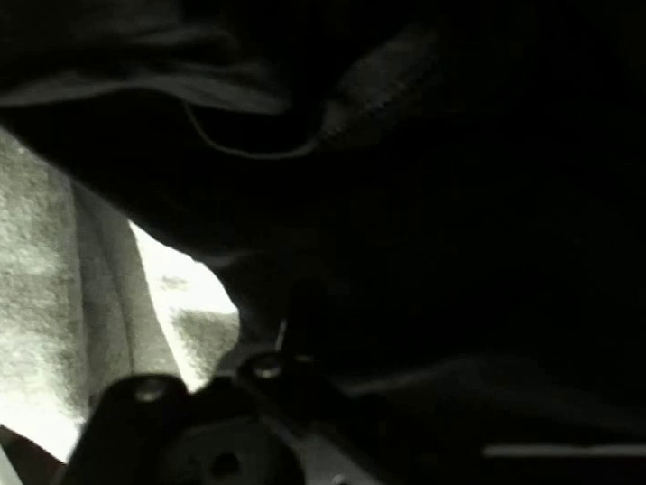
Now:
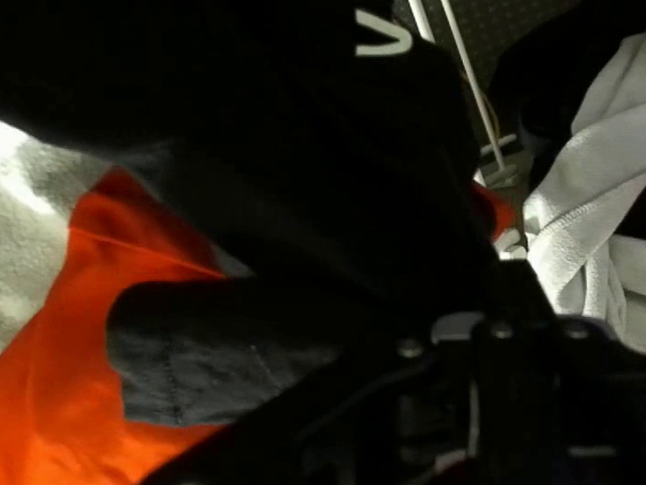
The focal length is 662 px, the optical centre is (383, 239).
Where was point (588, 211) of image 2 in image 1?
out of view
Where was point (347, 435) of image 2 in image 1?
on the gripper
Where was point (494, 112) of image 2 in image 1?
hidden
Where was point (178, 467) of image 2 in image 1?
on the gripper
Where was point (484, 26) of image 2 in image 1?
hidden
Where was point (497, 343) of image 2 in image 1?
on the gripper
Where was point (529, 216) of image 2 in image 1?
out of view
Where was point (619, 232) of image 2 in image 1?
out of view
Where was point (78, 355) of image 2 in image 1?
out of view
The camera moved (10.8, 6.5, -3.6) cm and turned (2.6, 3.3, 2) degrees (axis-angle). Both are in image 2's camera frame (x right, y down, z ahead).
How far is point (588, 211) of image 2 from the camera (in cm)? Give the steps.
Same point in image 1: out of view, so can't triangulate
Estimated depth ≈ 56.6 cm
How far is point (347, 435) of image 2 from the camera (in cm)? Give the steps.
Same point in image 1: it moves with the camera, so can't triangulate
Estimated depth ≈ 10.2 cm
